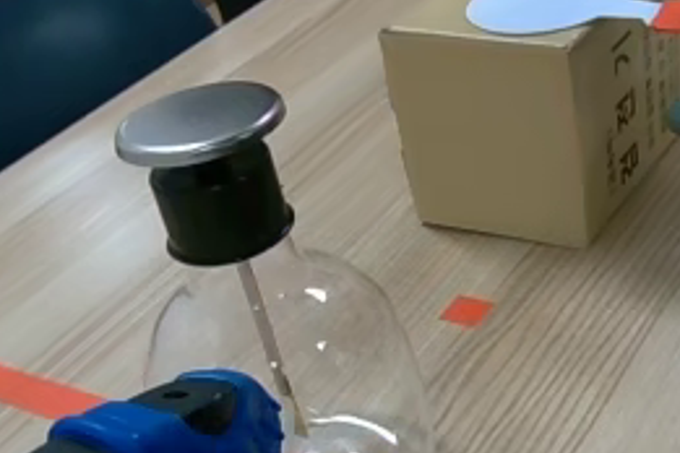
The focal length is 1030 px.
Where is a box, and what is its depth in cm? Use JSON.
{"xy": [532, 131], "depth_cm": 45.4}
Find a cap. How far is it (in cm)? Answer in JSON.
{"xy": [196, 141], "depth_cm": 27.9}
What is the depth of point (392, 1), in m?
0.785
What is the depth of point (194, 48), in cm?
78.2
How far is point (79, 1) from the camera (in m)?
0.765
